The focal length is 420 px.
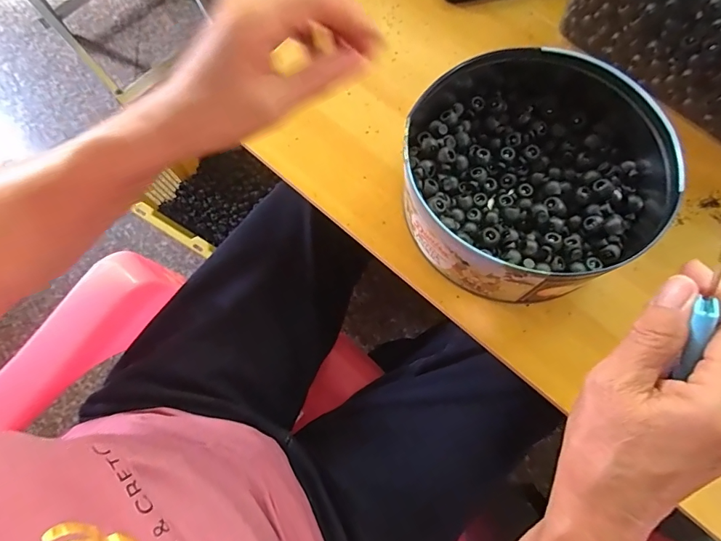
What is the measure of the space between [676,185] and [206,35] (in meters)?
0.322

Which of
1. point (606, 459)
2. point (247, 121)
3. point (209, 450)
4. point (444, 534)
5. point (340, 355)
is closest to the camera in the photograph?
point (606, 459)

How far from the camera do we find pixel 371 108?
405mm

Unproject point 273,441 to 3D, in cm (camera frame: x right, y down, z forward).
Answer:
(-8.7, 17.1, 42.2)

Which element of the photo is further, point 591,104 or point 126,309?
point 126,309

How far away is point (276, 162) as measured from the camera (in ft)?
1.294

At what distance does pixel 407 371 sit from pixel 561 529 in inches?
11.25

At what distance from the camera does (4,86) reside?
3.579 feet

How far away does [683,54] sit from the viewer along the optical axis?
1.119 feet

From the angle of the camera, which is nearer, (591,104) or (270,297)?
(591,104)

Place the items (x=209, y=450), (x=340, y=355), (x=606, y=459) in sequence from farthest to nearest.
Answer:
(x=340, y=355) → (x=209, y=450) → (x=606, y=459)

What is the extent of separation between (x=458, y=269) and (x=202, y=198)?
684mm

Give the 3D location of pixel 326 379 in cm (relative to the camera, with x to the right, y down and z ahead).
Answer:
(-4.9, 15.9, 61.0)

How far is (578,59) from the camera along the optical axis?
32.3cm

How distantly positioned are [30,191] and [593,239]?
1.310 ft

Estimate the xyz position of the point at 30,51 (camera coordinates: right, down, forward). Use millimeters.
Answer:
(-860, -568, 1093)

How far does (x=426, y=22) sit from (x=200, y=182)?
60.0 centimetres

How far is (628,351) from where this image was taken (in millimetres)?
210

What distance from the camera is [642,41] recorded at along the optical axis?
35.9 cm

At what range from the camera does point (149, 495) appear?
0.267 m

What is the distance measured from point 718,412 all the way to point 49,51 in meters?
1.473

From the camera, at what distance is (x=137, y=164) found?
10.21 inches

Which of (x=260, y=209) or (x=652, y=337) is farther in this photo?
(x=260, y=209)
